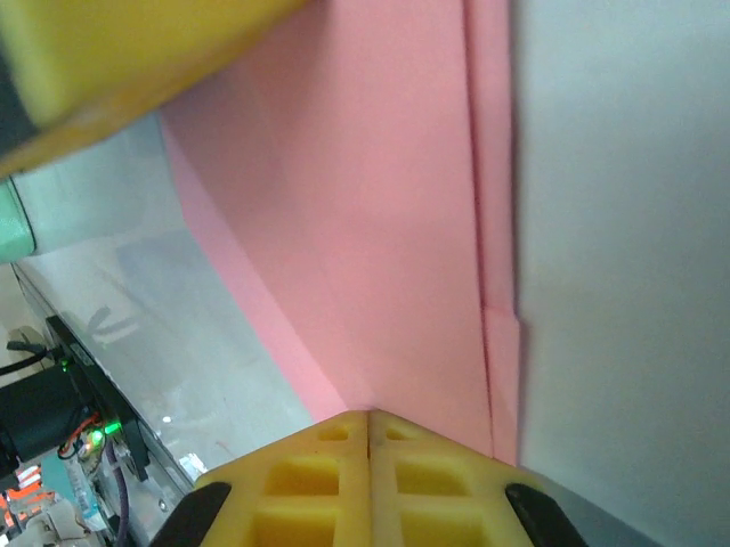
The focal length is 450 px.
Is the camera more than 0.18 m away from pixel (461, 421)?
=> No.
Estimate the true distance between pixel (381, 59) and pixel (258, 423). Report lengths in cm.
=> 12.0 cm.
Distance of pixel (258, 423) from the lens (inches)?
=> 5.7 in.
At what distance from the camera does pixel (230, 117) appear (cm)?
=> 9.3 cm.
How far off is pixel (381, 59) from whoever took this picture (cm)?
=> 6.0 cm.
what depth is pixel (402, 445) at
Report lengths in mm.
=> 75 mm.
